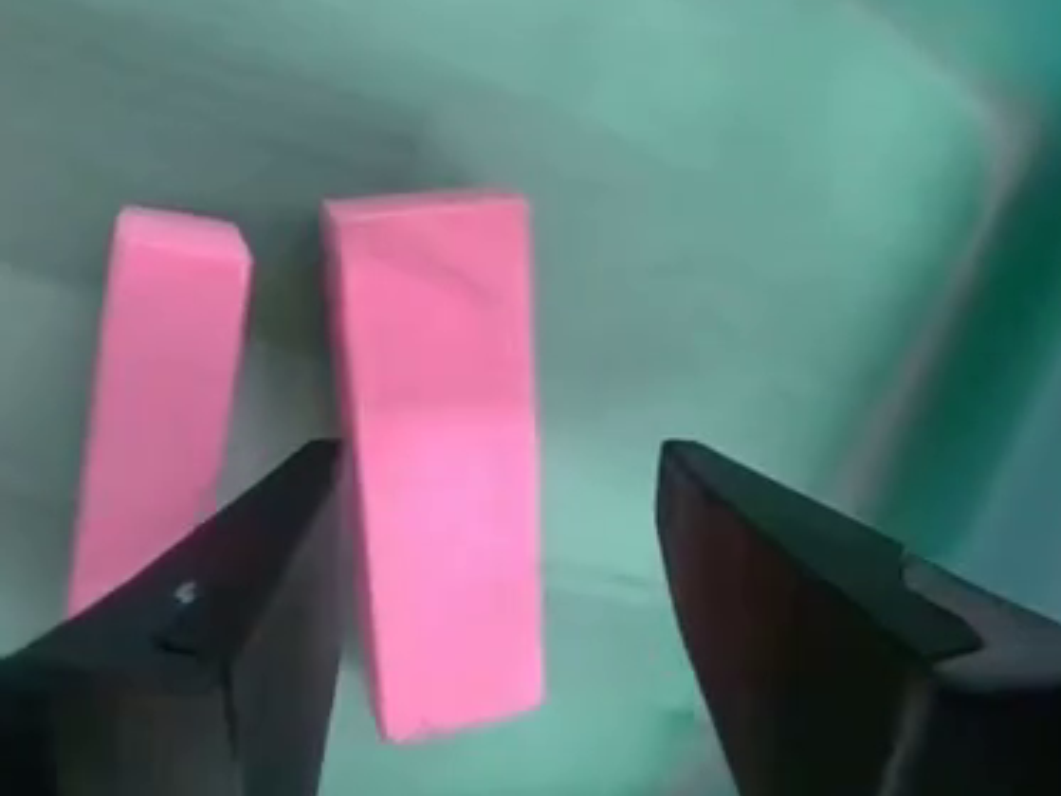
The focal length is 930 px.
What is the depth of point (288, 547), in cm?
7.7
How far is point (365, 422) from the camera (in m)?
0.12
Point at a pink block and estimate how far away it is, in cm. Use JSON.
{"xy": [430, 248], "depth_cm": 11.4}
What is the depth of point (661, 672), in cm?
16.1
